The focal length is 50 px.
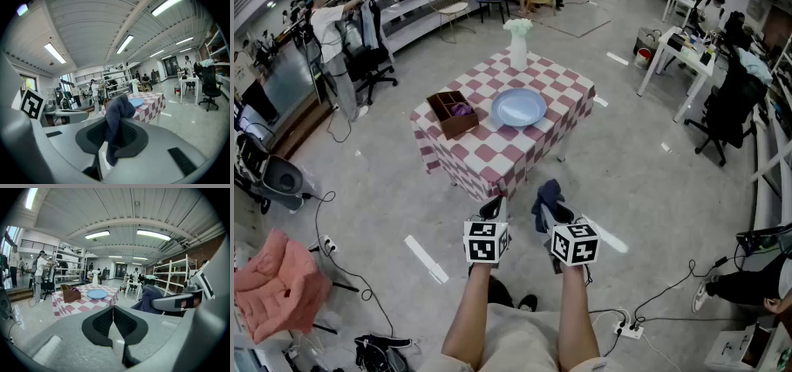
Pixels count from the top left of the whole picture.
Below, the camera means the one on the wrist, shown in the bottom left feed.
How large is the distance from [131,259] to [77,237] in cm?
487.5

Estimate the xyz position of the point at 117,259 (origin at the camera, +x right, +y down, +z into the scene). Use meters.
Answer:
(0.438, -2.177, 5.707)

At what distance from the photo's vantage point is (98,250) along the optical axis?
4190 millimetres

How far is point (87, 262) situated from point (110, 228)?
15.785 ft

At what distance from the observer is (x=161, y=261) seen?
2.552m

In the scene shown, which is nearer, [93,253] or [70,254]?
[70,254]

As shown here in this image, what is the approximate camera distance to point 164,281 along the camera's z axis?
7.576 ft

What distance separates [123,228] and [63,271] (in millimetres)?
3904

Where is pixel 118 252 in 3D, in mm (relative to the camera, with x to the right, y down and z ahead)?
(413, -2306, 4451)

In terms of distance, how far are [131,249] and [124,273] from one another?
2702 mm

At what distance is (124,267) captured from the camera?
5.817 metres

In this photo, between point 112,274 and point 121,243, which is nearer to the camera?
point 121,243

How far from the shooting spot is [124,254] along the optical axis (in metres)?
4.622

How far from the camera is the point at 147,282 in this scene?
2227 mm

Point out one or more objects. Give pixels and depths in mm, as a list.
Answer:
- plate (97, 293): 651 mm

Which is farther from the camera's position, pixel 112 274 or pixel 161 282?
pixel 112 274

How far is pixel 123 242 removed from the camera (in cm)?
275.0

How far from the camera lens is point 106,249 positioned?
388.5 centimetres
